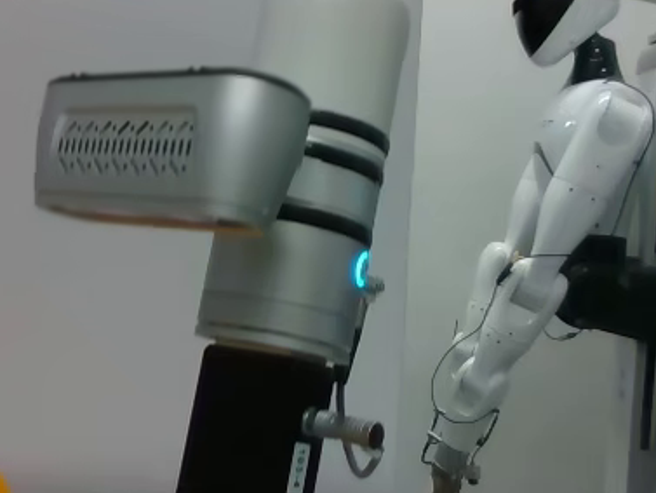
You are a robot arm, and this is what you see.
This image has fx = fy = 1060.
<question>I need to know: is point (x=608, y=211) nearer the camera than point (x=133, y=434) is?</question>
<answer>no</answer>
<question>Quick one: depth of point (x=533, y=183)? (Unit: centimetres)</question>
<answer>approximately 214 cm</answer>
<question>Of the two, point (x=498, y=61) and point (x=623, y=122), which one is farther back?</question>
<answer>point (x=498, y=61)</answer>
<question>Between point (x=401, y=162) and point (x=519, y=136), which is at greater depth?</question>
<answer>point (x=519, y=136)</answer>
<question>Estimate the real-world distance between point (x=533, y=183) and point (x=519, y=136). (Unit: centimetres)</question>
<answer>approximately 51 cm</answer>
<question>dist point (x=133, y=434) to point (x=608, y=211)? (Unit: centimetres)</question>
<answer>approximately 135 cm</answer>
